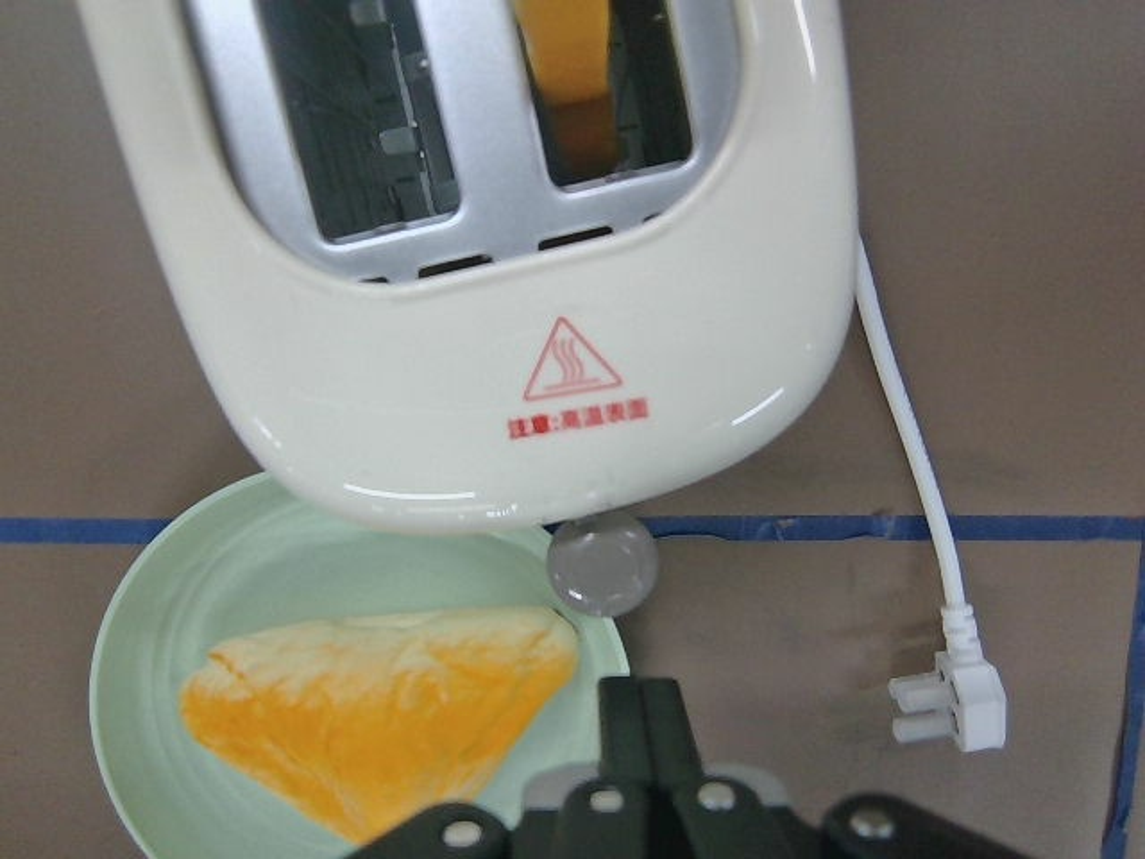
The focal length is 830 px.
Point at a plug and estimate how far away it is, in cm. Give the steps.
Position in the image: (956, 698)
Edge pixels: (889, 685), (999, 675)
Size in the image = √((999 - 889)² + (685 - 675)²) = 110 px
Real size ≈ 3.9 cm
Distance from the camera = focal length · real size / size in the image = 830 · 3.9 / 110 = 29.4 cm
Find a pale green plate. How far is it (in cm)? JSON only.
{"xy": [253, 559], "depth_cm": 31.1}
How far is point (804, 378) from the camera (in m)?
0.153
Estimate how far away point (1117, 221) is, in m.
0.301
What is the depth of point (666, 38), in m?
0.151
